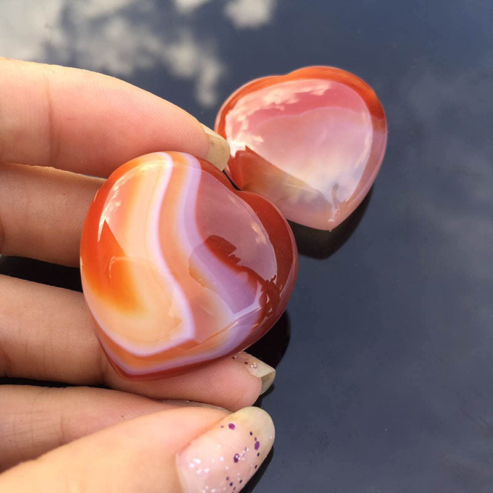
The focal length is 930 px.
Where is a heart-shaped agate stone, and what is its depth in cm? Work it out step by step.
Position in the image: (182, 265)
Edges: (167, 374), (195, 158)
Span in the image = √((195 - 167)² + (374 - 158)²) = 218 px
Physical span ≈ 3.9 cm
Distance = focal length × physical span / span in the image = 930 × 3.9 / 218 = 16.6 cm
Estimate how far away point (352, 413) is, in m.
0.18
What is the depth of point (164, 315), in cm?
16.3
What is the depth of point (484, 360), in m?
0.18
